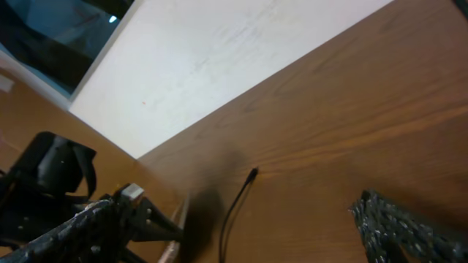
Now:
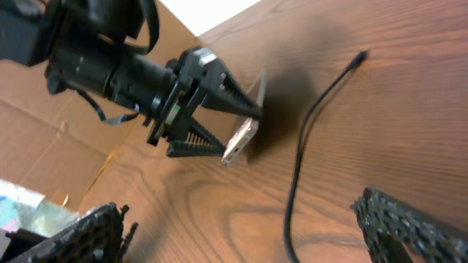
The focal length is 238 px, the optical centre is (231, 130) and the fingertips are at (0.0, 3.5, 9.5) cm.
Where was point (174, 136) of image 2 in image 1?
out of view
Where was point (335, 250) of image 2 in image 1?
out of view
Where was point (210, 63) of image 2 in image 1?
[139, 200]
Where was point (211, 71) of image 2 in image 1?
[140, 209]
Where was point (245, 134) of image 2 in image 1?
[169, 255]
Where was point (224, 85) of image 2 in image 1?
[150, 219]
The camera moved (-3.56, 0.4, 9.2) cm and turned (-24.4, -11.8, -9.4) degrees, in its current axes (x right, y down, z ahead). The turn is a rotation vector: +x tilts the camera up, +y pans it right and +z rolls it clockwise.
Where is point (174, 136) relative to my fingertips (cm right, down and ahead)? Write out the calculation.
In image 1: out of view, so can't triangulate
Depth by eye ≈ 28.0 cm
Right of the camera = (x - centre x) × depth / focal length = (174 - 231) × 28.0 / 238 = -6.7 cm
Down from the camera = (y - centre y) × depth / focal length = (136 - 130) × 28.0 / 238 = 0.7 cm
From the fingertips = (right, down, depth) - fingertips = (-6.7, 0.7, 28.0) - (0.0, 3.5, 9.5) = (-6.7, -2.8, 18.5) cm
If I closed now, would that point be between the fingertips? no
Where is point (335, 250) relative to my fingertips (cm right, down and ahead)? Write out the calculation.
In image 1: out of view, so can't triangulate
Depth by eye ≈ 18.6 cm
Right of the camera ≈ 8.2 cm
Down from the camera ≈ 9.6 cm
From the fingertips = (right, down, depth) - fingertips = (8.2, 9.6, 18.6) - (0.0, 3.5, 9.5) = (8.2, 6.1, 9.1) cm
If I closed now, would that point be between the fingertips? no
